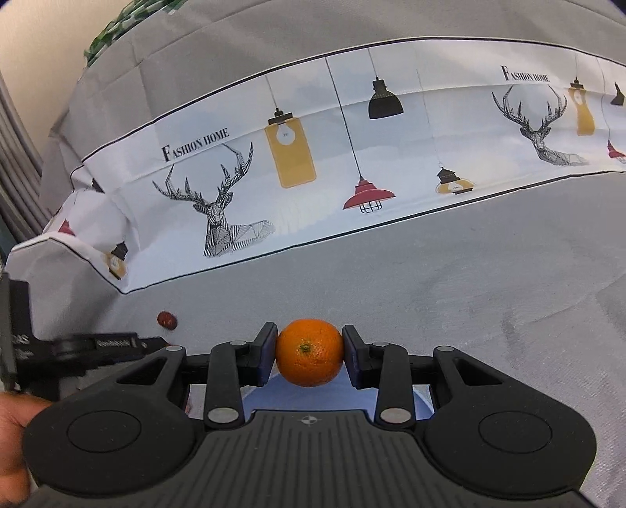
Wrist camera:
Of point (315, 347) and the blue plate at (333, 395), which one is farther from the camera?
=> The blue plate at (333, 395), I'd say.
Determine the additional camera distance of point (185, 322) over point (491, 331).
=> The gap is 126 millimeters.
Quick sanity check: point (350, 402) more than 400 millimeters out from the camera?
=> No
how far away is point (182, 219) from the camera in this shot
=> 500 millimeters or so.
